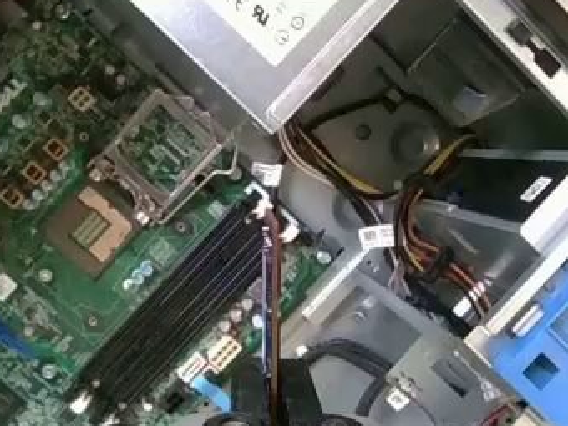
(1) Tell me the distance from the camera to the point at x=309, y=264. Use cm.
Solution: ~39.3 centimetres
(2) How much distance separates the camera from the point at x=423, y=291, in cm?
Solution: ~39.1 centimetres
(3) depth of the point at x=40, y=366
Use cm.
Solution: ~37.3 centimetres
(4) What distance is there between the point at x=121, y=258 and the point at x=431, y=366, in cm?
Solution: ~18.2 centimetres
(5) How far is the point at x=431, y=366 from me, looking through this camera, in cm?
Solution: ~36.6 centimetres
